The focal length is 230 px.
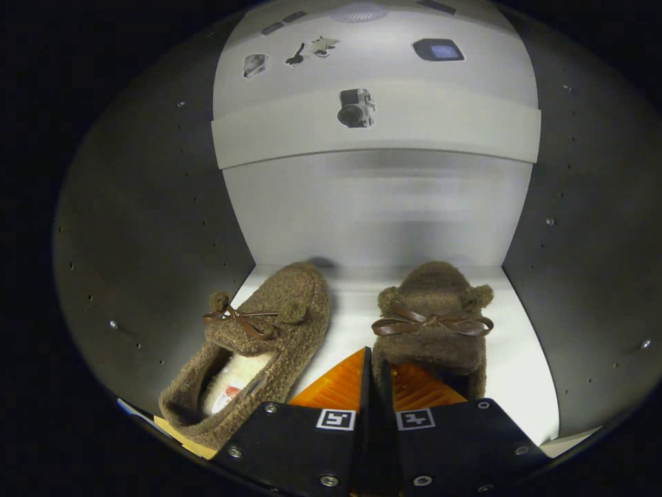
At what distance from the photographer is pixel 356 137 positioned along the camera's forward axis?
18.0 centimetres

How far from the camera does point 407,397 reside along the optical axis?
7.5 centimetres

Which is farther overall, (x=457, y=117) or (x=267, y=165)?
(x=267, y=165)

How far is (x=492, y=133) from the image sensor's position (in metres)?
0.14

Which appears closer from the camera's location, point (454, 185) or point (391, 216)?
point (454, 185)

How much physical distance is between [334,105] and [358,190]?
10.0 cm

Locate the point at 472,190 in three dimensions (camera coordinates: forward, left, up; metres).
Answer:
(0.180, -0.133, 0.067)

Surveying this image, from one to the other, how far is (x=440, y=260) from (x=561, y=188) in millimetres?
165

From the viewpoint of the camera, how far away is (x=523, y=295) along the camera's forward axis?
170 millimetres

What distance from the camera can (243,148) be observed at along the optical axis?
0.21 metres

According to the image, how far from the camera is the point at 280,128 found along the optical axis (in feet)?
0.62

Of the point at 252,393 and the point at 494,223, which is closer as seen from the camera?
the point at 252,393

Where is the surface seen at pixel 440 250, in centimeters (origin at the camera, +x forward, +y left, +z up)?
(23.1, -12.2, -0.1)

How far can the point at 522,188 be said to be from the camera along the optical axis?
16.0 cm

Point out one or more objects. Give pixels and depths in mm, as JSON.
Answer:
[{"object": "pale back wall", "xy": [376, 208], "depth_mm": 218}]

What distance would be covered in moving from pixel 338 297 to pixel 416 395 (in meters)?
0.16

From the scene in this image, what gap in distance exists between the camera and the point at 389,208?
0.706 feet

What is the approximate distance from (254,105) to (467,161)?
0.717ft
